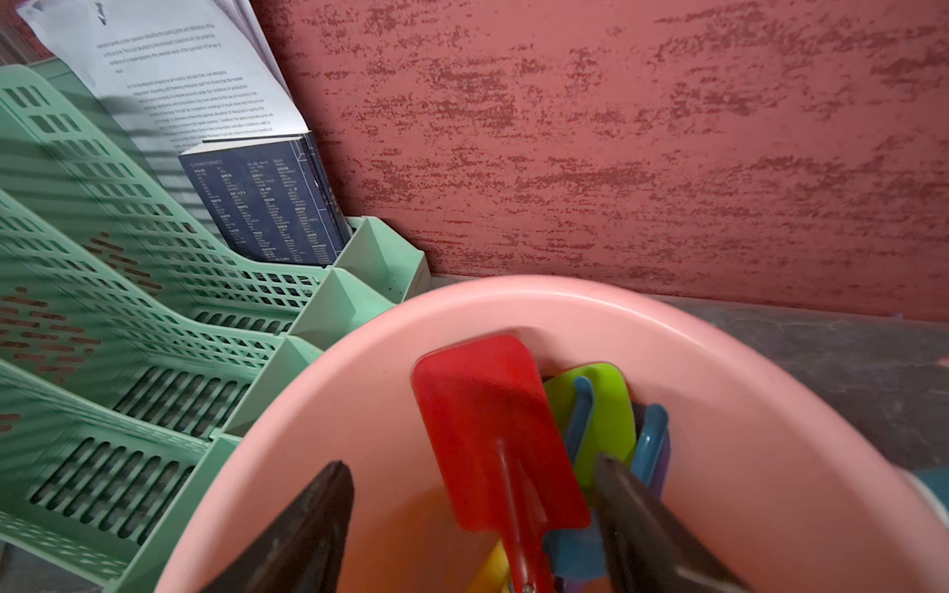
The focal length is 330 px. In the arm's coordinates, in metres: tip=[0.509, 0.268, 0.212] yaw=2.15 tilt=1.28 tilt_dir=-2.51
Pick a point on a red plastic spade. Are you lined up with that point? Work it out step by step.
Red plastic spade: pixel (515, 495)
Spot straight below the gripper: (500, 551)
Offset right in the image ≈ 0.010 m
Offset up in the image ≈ 0.016 m
Image right, in the arm's axes = (cos(yaw), sin(yaw)) = (cos(2.15), sin(2.15)) = (-0.547, 0.837)
Image up, in the arm's axes = (-sin(yaw), cos(yaw)) = (-0.837, -0.547)
Move = offset right · image right + offset up · image up = 0.010 · (-0.547, 0.837) + 0.016 · (-0.837, -0.547) = (-0.019, 0.000) m
New position = tip + move = (0.509, 0.268) + (-0.019, 0.000) = (0.490, 0.268) m
Length of the move = √((-0.019)² + 0.000²) = 0.019 m
Lined up (within 0.02 m)? 0.019 < 0.02, so yes
